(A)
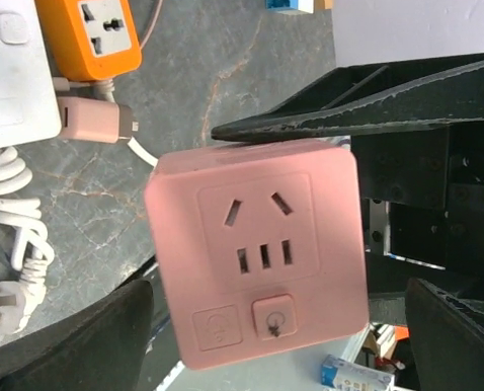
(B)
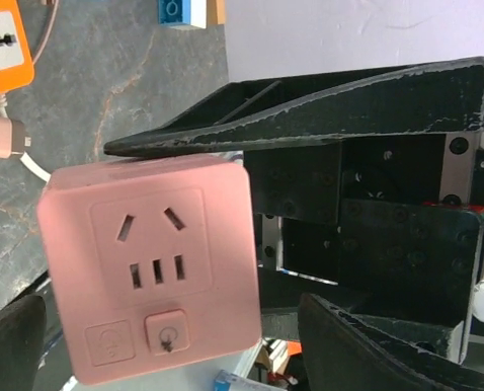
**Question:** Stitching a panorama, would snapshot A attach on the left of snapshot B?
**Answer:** yes

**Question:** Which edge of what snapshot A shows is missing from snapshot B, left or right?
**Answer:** left

